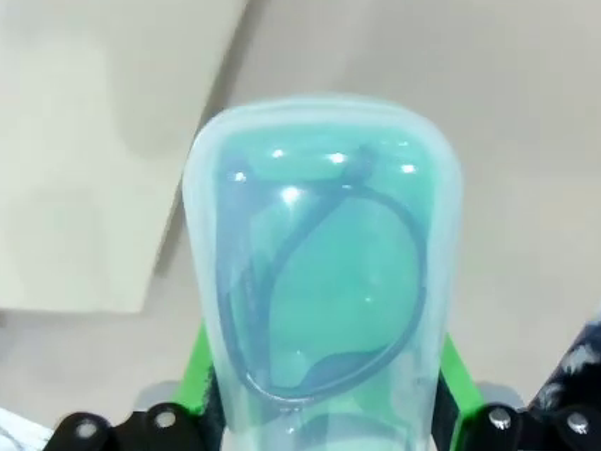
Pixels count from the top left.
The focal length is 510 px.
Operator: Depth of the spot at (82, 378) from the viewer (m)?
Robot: 0.389 m
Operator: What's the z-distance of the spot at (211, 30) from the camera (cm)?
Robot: 25.1 cm
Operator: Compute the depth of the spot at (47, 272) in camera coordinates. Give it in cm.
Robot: 27.3 cm
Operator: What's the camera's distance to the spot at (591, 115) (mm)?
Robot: 316 mm
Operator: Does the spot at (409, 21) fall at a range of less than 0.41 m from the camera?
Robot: yes
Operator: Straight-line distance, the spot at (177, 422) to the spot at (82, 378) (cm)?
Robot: 33.7 cm
